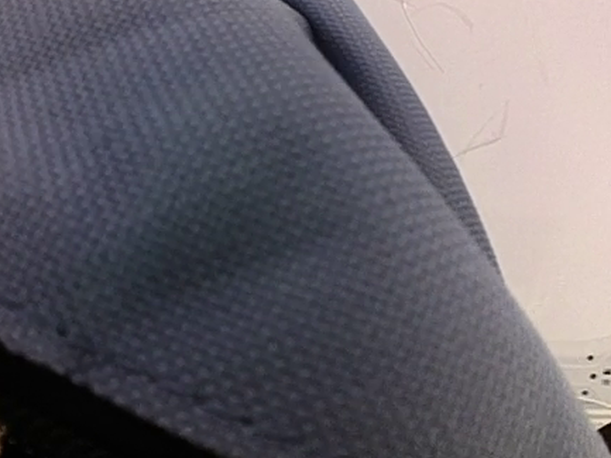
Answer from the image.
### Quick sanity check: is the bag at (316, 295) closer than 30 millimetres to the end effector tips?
No.

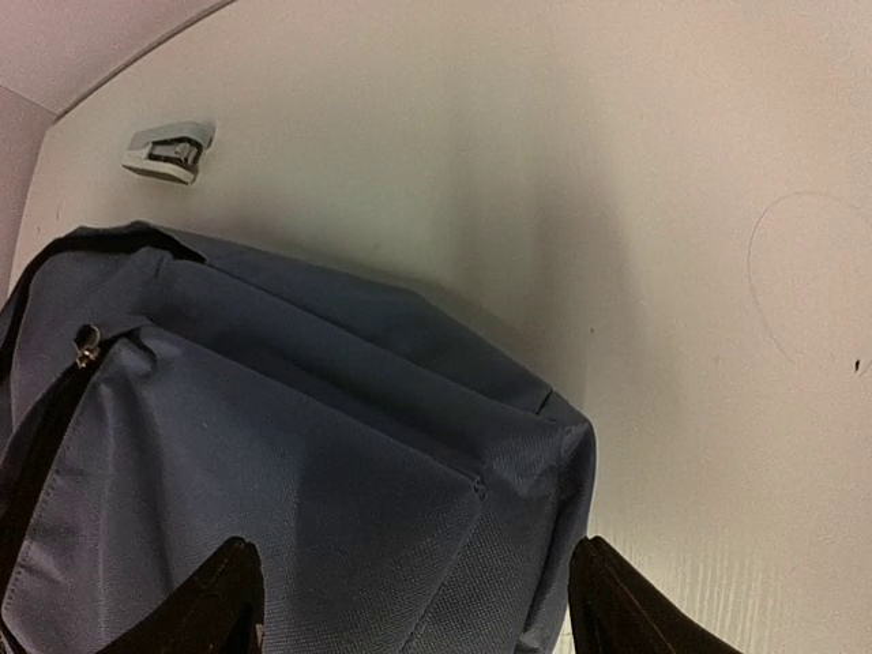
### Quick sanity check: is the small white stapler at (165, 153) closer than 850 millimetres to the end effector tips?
Yes.

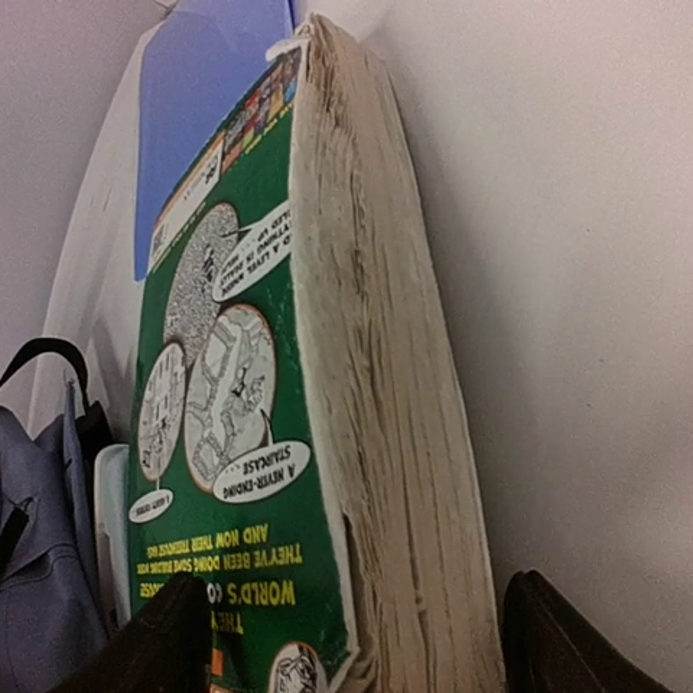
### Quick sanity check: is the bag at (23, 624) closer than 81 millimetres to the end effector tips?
No.

